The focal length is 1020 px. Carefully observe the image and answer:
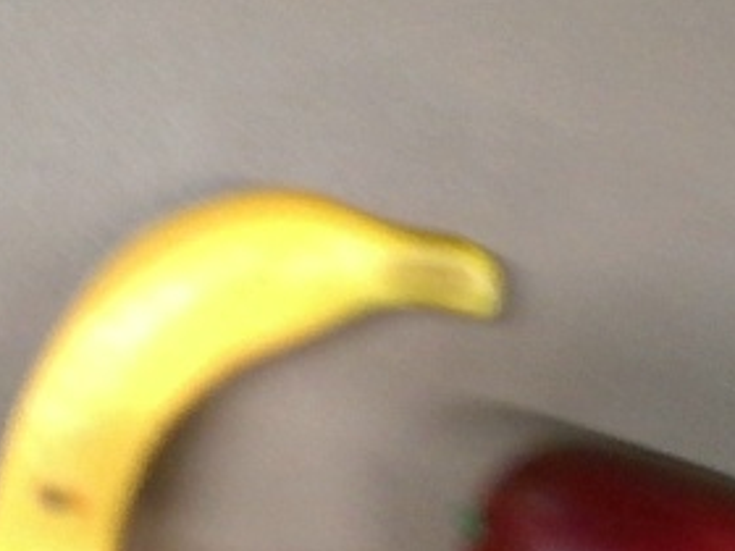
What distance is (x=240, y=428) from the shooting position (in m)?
0.256

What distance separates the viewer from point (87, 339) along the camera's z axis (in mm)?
224

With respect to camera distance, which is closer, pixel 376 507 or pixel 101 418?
pixel 101 418

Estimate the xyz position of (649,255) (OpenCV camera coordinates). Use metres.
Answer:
(0.066, -0.004, 0.249)

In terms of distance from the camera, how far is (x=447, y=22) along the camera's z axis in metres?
0.252

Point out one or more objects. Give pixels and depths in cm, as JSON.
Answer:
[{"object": "banana", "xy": [108, 489], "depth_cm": 22.5}]

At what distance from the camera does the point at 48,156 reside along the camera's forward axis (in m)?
0.257

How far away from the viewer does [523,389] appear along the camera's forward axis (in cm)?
25.1

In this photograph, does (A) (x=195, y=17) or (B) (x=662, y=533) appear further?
(A) (x=195, y=17)

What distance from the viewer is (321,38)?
0.832 feet

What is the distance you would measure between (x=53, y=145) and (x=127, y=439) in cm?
8.1

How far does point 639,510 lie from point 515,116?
0.098m

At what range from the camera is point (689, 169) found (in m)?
0.248

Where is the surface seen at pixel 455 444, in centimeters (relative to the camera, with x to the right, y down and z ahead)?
(2.1, 4.2, 25.2)

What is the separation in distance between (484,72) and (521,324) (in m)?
0.061

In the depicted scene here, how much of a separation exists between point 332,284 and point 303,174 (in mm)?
38

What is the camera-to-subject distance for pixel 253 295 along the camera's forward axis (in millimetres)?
227

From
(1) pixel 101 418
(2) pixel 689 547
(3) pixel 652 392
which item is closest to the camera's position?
(2) pixel 689 547
